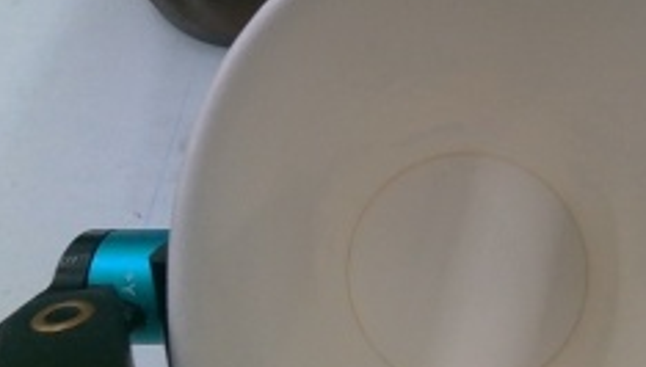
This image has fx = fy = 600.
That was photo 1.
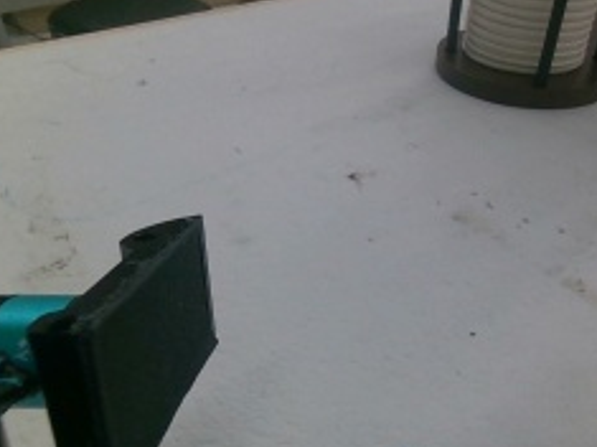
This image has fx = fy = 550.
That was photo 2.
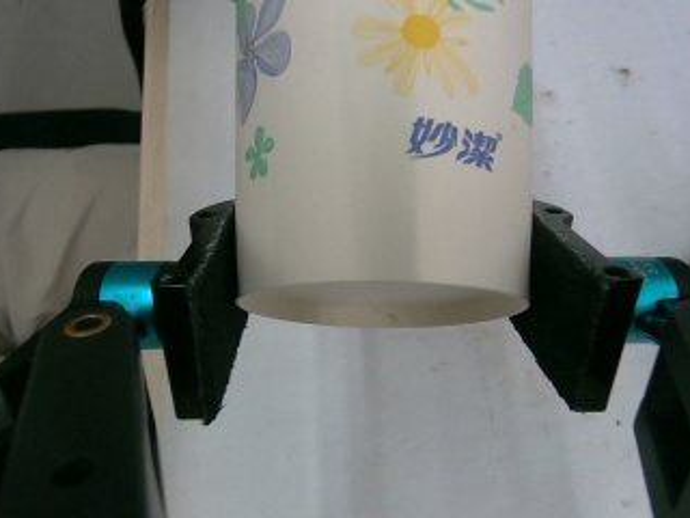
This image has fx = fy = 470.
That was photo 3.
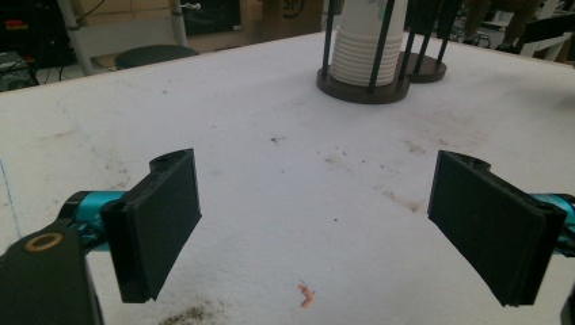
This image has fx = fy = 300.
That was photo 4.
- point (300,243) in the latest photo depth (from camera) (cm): 16
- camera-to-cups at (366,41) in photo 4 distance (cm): 29
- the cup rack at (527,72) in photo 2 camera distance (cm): 30
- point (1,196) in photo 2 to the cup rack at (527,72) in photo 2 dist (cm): 26
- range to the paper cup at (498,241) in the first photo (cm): 12
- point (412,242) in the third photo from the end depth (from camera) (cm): 20
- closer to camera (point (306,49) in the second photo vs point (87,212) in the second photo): point (87,212) in the second photo
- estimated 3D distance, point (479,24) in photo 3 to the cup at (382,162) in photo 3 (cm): 3
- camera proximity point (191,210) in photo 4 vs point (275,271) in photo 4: point (191,210) in photo 4
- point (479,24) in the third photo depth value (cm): 8
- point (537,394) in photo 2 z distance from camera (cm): 14
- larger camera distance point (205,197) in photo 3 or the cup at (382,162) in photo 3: point (205,197) in photo 3
